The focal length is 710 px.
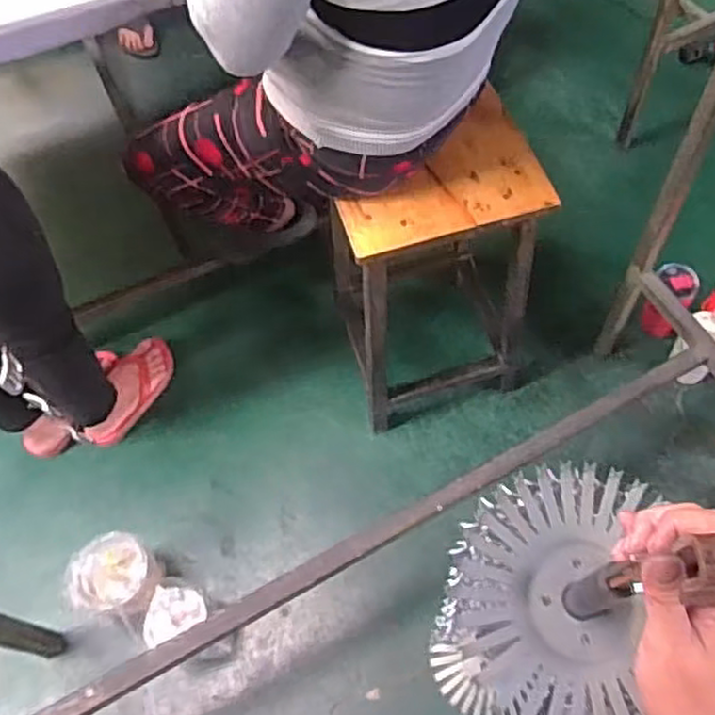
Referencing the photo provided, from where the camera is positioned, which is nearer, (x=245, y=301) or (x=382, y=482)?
(x=382, y=482)

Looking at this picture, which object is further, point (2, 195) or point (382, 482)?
point (382, 482)

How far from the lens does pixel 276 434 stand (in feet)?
5.038

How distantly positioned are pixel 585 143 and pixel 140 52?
1337 mm

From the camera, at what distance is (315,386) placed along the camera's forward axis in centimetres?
156.8

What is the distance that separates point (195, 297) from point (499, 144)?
0.904 meters

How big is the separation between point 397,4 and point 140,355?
110.6 centimetres

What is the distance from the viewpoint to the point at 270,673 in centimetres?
134.9

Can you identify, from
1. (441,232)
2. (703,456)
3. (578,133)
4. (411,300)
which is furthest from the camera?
(578,133)

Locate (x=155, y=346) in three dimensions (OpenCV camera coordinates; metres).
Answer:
(-0.426, -0.032, 1.595)

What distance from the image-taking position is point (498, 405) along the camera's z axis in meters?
1.515

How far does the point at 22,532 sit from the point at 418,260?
0.951m

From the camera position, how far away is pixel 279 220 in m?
1.444

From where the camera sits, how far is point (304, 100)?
861 millimetres

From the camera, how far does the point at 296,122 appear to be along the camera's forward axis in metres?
0.897

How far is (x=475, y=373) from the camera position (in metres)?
1.423

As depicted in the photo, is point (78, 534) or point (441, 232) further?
point (78, 534)

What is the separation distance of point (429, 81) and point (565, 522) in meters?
0.486

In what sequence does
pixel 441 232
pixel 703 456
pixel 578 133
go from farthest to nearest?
1. pixel 578 133
2. pixel 703 456
3. pixel 441 232

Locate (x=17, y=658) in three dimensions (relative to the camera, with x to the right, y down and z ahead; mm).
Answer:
(-536, 472, 1288)

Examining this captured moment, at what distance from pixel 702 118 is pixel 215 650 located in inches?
46.69

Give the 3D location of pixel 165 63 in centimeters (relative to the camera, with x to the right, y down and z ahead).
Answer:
(-56.8, -87.6, 208.7)

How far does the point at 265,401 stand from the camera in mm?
1565
